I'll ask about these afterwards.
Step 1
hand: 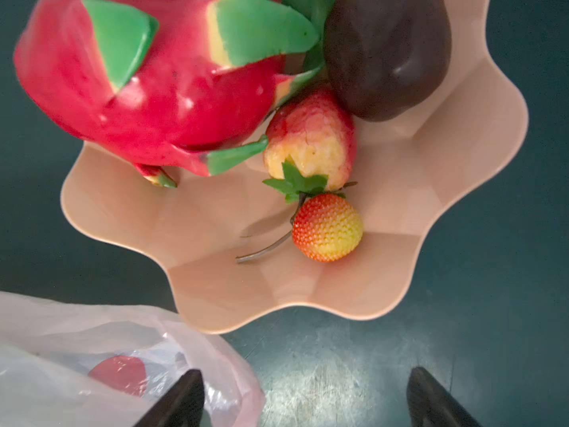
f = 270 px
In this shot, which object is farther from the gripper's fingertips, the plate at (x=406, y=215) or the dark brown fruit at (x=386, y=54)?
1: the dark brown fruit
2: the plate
1: the dark brown fruit
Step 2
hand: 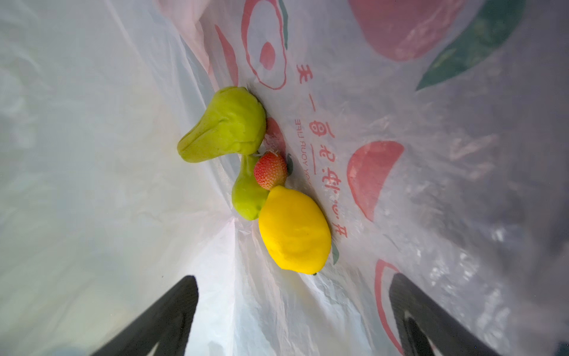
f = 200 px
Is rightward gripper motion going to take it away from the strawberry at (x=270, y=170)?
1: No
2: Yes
2: Yes
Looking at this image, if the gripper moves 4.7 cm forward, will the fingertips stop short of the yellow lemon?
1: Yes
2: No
1: Yes
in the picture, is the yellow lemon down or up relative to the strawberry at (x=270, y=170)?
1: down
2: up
1: down
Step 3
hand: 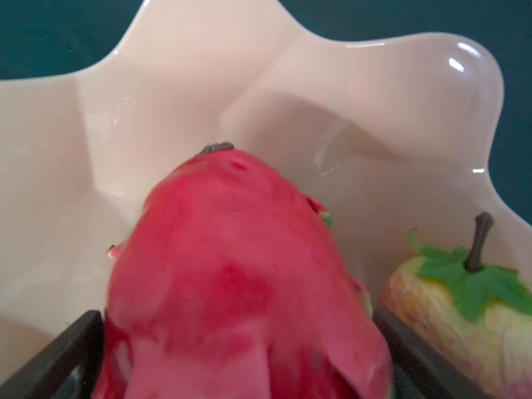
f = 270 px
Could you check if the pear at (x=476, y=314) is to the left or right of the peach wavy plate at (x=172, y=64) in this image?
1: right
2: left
1: right
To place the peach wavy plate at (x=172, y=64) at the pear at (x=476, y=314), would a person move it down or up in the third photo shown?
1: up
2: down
2: down
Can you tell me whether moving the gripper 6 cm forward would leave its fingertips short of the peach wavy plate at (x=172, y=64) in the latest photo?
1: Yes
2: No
1: Yes
